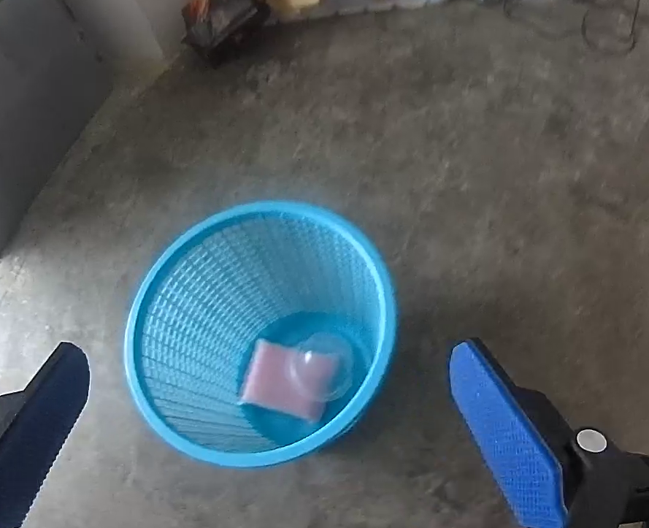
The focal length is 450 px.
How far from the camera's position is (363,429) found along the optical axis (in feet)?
1.795

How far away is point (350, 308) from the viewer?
1.893 ft

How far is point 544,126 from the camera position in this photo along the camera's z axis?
0.708 metres

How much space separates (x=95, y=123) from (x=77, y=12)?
0.319 meters

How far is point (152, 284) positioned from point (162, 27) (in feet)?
2.838

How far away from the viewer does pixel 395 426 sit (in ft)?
1.776

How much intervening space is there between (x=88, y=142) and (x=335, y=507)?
0.967m

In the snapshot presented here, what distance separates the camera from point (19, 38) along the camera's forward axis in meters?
0.728

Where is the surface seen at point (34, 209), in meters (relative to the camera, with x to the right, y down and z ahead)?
(-0.677, -0.117, 0.898)

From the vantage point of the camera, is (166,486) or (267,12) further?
(267,12)

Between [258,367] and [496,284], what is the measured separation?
0.343 m

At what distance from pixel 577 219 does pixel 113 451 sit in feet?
2.574

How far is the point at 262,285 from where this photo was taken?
569 mm

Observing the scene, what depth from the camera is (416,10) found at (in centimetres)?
94.6

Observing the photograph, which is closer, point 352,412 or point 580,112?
point 352,412

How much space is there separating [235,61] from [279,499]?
92.6 cm

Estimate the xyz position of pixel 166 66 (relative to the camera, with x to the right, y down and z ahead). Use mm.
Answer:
(-408, -519, 1053)

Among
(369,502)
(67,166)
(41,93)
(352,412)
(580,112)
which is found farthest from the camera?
(67,166)

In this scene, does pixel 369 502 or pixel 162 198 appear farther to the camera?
pixel 162 198

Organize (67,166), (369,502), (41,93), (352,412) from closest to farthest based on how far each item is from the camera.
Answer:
1. (352,412)
2. (369,502)
3. (41,93)
4. (67,166)

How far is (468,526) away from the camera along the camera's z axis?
0.459 meters

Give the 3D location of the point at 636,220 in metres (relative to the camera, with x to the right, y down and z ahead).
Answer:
(0.495, -0.056, 0.586)

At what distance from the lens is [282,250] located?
1.751 ft
